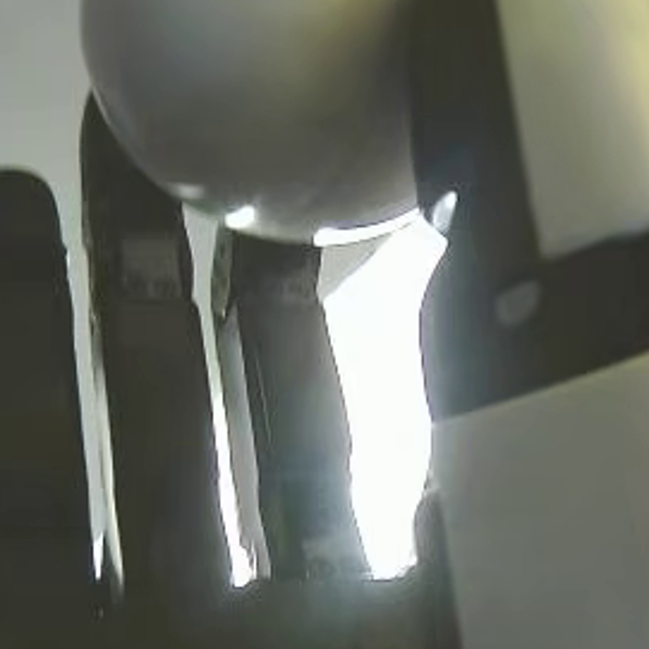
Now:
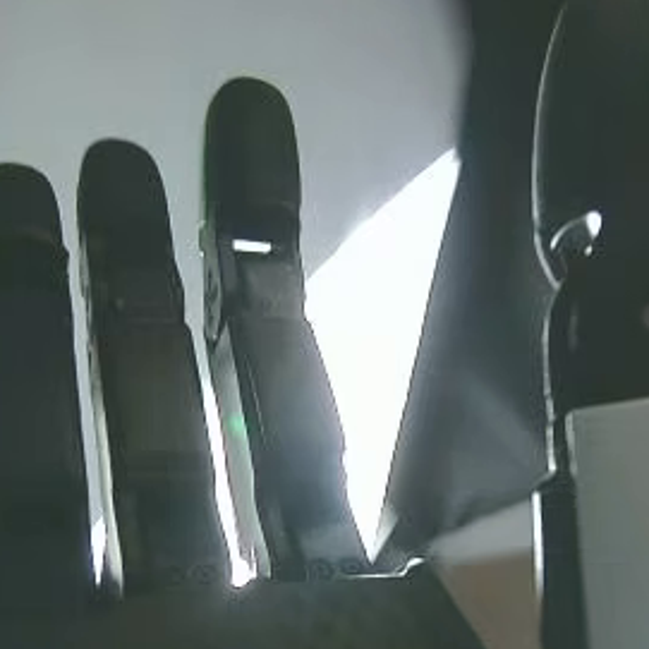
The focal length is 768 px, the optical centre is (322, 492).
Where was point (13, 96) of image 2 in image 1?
[44, 98]
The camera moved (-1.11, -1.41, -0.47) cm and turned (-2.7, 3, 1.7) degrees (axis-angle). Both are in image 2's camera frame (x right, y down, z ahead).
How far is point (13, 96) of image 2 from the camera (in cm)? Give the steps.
Same point in image 1: (44, 98)
Lens distortion: too large to triangulate
Depth by eye ≈ 28.8 cm
